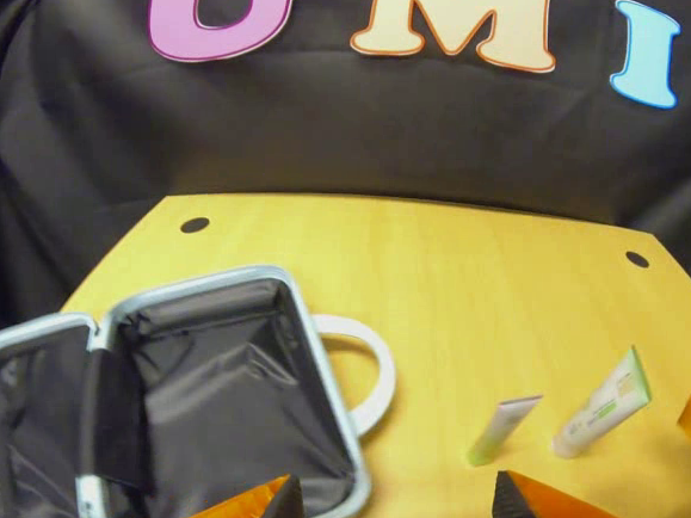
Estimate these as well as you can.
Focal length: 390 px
<question>The bench at <457, 285> — depth? A rough figure will do.</question>
<answer>It's roughly 21 inches from the lens.</answer>
<question>What's the camera depth reading for the larger tube at <605, 404>? A rough figure will do.</question>
<answer>9 inches from the camera.</answer>
<question>Let me know the depth of pixel <393, 488>. A rough figure will do.</question>
<answer>Close to 11 inches.</answer>
<question>distance the bench at <457, 285> and the small tube at <503, 430>
A rough figure will do.</question>
<answer>That's roughly 12 inches.</answer>
<question>Camera-to-small tube at <503, 430> range? A rough figure will do.</question>
<answer>That's 10 inches.</answer>
